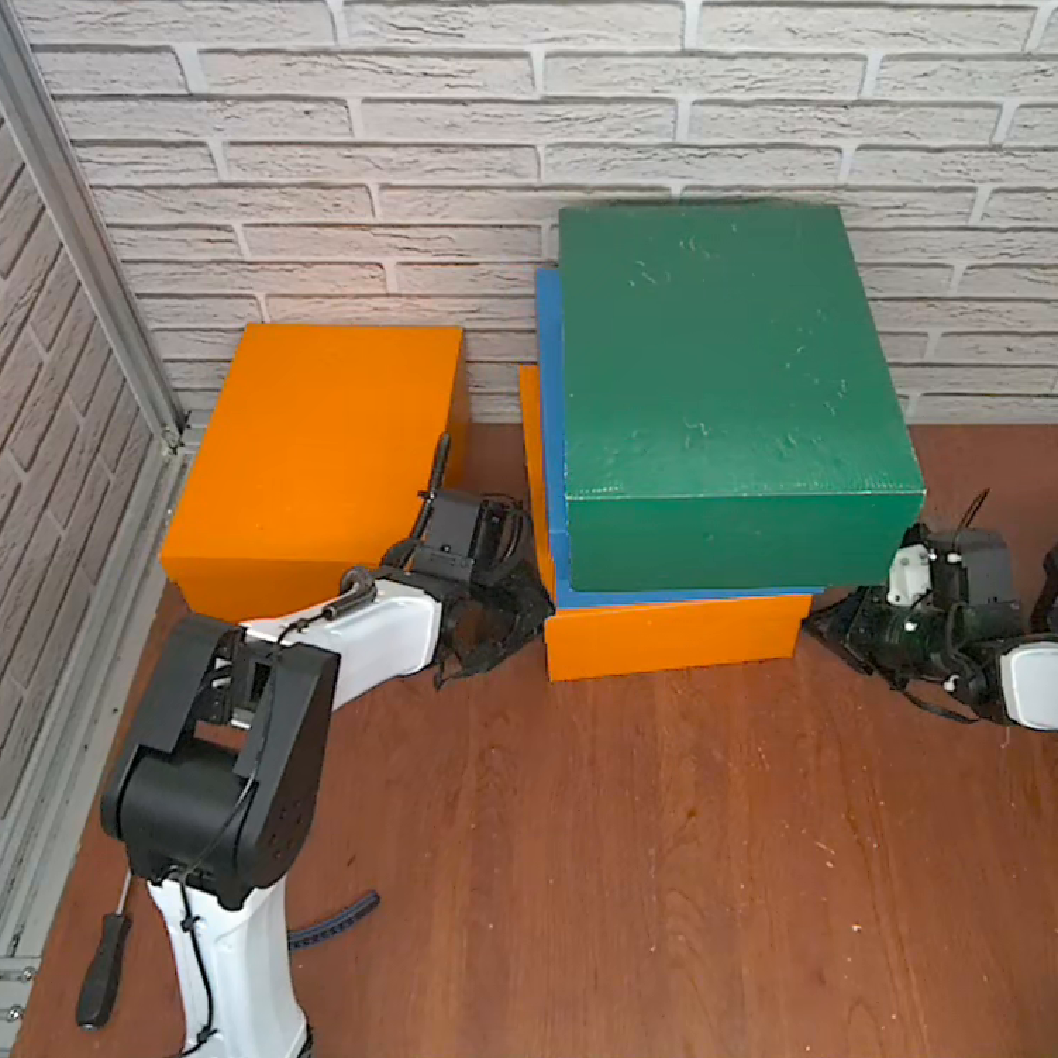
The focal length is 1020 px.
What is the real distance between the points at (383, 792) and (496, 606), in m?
0.22
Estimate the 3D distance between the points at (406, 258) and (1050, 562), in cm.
72.7
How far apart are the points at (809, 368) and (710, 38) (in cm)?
34.9
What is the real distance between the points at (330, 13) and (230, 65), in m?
0.11
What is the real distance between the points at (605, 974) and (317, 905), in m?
0.25
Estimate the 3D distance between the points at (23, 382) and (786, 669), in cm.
78.5
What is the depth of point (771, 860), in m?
0.90
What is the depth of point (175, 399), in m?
1.23
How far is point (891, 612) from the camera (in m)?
0.89
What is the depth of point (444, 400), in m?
1.10
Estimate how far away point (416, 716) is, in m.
0.99
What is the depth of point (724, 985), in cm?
83.3
